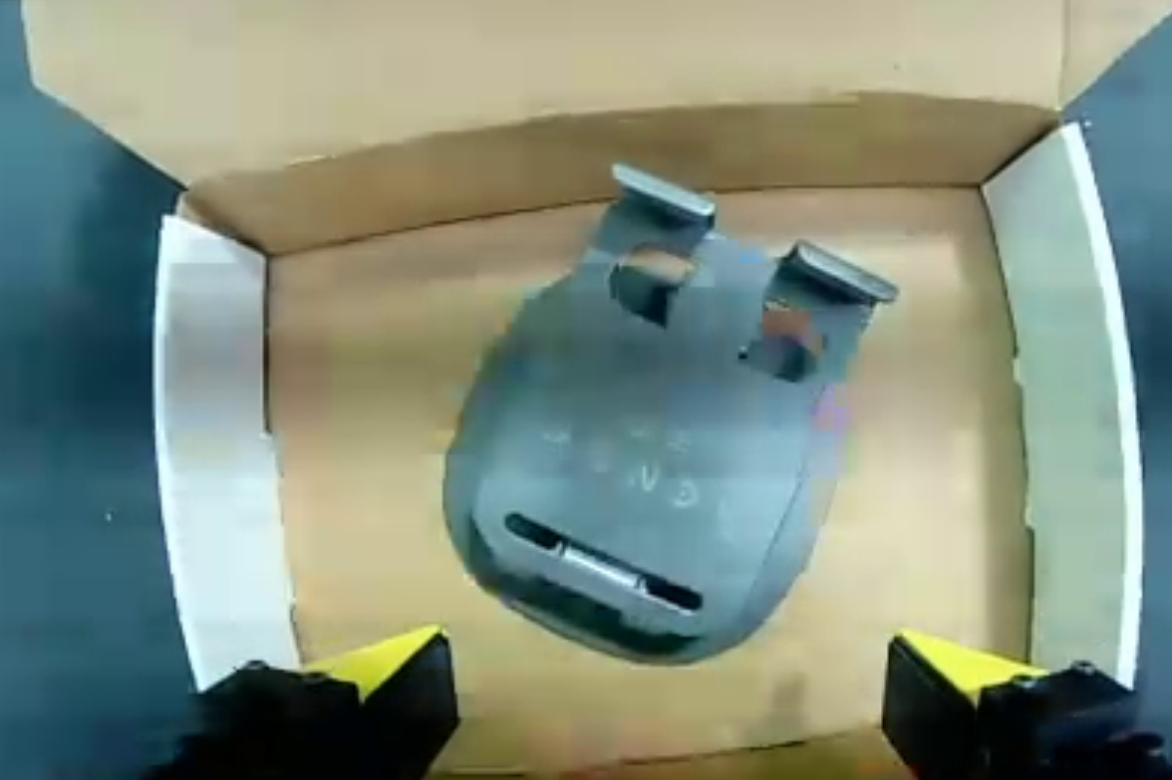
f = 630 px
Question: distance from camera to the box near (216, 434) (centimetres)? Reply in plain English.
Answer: The estimated depth of the box near (216, 434) from the camera is 11.4 cm.

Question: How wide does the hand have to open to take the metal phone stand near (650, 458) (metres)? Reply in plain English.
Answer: The metal phone stand near (650, 458) is roughly 0.078 m across.

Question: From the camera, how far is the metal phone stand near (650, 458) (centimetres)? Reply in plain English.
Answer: Relative to the camera, the metal phone stand near (650, 458) sits at a depth of 12.1 cm.

